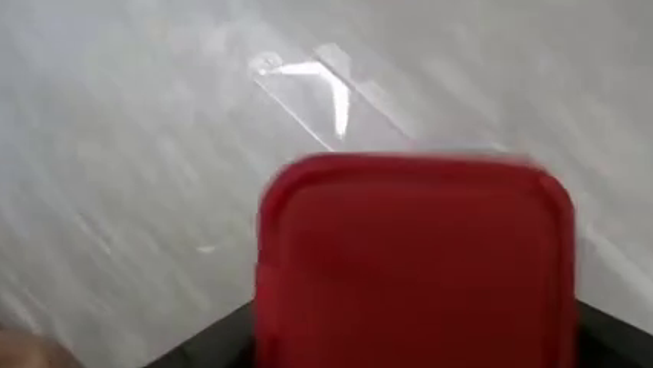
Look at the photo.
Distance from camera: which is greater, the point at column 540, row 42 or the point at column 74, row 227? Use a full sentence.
Between the point at column 540, row 42 and the point at column 74, row 227, the more distant from the lens is the point at column 74, row 227.
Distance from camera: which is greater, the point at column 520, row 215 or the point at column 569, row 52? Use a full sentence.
Between the point at column 520, row 215 and the point at column 569, row 52, the more distant from the lens is the point at column 569, row 52.
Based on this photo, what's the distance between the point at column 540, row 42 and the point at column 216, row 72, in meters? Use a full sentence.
The actual distance between the point at column 540, row 42 and the point at column 216, row 72 is close to 0.100 metres.
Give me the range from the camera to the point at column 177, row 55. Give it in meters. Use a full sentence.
The photo places the point at column 177, row 55 at a depth of 0.167 metres.
